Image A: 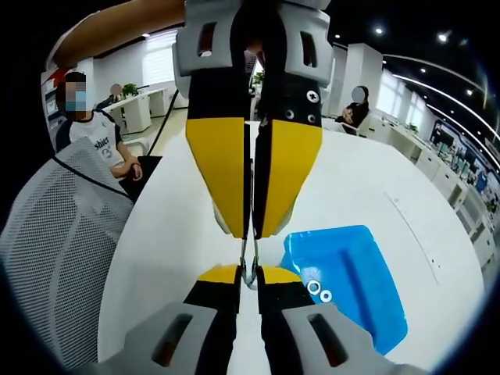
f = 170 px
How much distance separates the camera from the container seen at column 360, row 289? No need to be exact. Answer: 0.15 m
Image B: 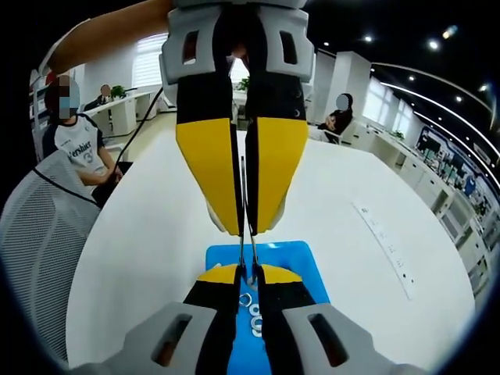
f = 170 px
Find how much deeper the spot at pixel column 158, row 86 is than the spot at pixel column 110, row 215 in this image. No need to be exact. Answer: 2.95 m
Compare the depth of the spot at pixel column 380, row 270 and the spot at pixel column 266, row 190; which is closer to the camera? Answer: the spot at pixel column 266, row 190
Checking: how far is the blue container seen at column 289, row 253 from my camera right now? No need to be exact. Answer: 0.20 m
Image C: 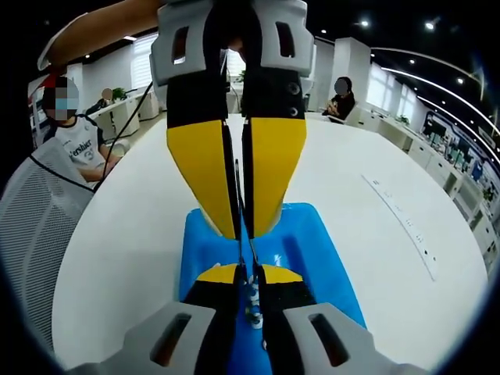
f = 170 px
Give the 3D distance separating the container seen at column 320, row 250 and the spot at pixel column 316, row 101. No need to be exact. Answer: 4.58 m
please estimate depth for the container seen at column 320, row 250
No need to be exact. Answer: 0.13 m
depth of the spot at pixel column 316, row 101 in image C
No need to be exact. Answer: 3.67 m
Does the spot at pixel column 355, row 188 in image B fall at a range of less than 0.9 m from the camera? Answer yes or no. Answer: yes
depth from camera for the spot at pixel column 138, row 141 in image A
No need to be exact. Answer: 0.79 m
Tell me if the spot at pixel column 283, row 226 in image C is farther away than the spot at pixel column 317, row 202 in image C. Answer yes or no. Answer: no
